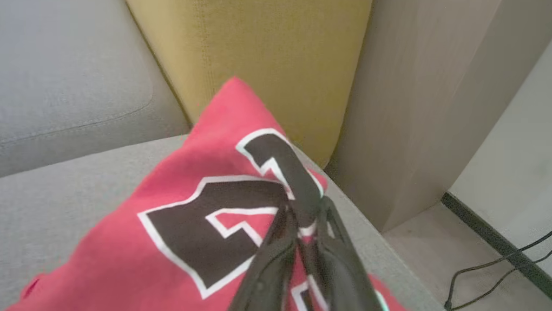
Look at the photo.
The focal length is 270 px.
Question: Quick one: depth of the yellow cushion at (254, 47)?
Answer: 15.4 in

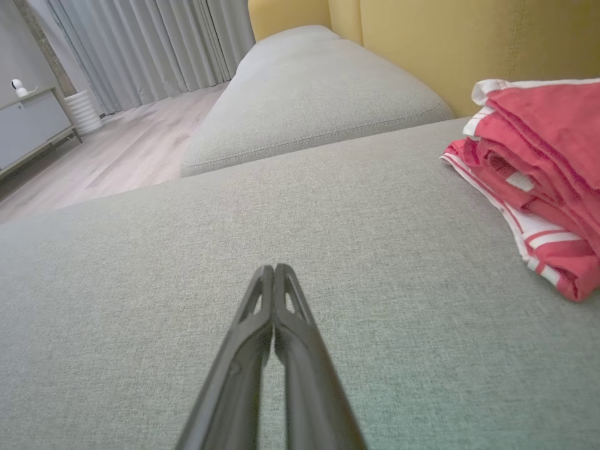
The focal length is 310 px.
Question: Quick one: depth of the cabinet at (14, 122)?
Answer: 80.0 in

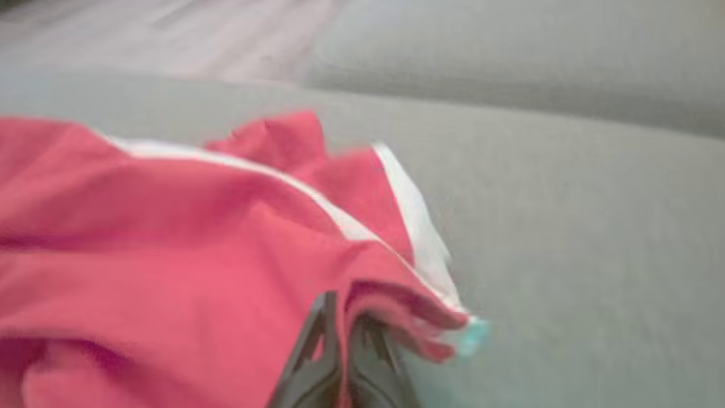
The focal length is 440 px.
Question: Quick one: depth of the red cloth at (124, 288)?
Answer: 5.2 in

